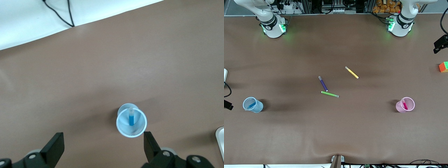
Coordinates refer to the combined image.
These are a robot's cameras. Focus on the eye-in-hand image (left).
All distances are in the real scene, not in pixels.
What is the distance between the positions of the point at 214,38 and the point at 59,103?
614mm

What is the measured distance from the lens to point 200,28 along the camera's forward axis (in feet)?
1.59

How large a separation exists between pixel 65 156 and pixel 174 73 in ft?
1.68

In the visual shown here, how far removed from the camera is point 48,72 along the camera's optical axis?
511 millimetres

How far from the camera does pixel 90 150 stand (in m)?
0.51

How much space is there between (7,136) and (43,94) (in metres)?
0.21

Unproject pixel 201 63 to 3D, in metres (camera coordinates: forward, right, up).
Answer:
(0.487, 0.320, 0.076)

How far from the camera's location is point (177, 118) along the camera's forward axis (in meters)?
0.49

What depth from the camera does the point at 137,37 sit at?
49.5 centimetres

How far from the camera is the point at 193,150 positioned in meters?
0.49

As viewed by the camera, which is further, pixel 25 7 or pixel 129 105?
pixel 25 7

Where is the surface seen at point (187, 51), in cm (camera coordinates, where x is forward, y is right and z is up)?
(48.8, 27.2, 12.1)

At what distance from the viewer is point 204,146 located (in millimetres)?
487

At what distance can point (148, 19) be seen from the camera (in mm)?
492

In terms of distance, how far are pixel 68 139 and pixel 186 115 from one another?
447 mm

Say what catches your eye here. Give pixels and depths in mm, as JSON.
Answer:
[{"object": "marker", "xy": [131, 118], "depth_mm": 434}]

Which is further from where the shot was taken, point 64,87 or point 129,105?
point 64,87
